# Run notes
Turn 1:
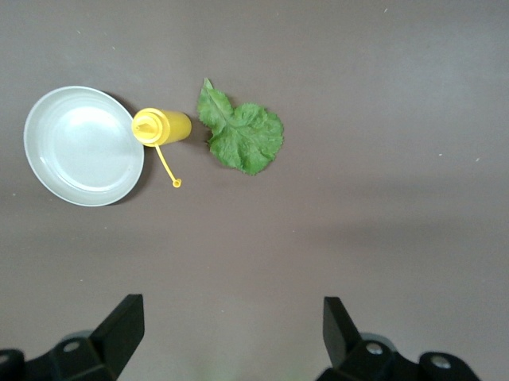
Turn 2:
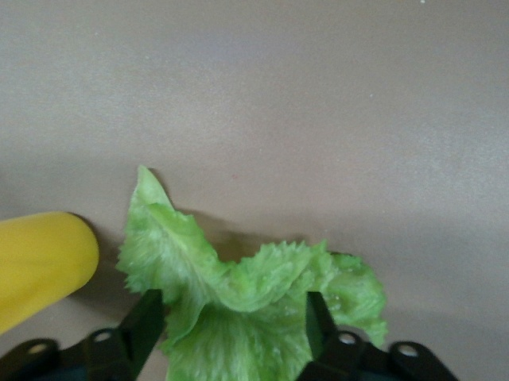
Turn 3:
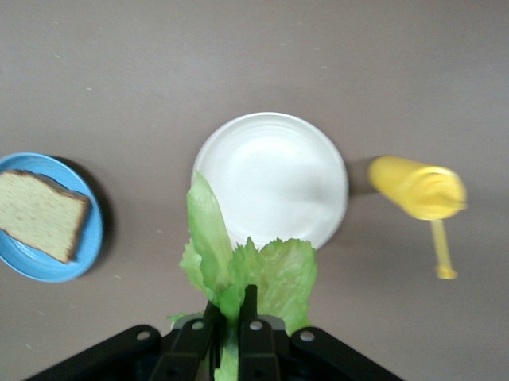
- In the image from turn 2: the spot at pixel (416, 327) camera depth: 172 millimeters.
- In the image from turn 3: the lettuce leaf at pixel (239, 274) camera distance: 151 millimeters.
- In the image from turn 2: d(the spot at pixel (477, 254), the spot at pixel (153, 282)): 175 millimeters.
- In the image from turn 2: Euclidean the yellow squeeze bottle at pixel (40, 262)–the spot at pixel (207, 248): 73 millimeters.
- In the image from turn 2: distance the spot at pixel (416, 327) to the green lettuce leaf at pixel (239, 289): 106 millimeters.
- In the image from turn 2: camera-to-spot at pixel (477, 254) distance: 167 millimeters.
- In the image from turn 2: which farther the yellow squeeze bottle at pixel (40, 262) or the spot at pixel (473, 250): The spot at pixel (473, 250).
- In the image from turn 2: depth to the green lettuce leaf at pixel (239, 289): 147 millimeters.
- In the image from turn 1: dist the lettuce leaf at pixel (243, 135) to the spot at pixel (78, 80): 287 millimeters.
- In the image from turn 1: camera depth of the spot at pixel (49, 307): 607 millimeters.
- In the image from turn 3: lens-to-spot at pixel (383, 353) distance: 453 millimeters.
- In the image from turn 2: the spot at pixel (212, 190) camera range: 171 millimeters.
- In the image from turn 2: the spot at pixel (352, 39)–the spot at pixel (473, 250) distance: 132 millimeters.
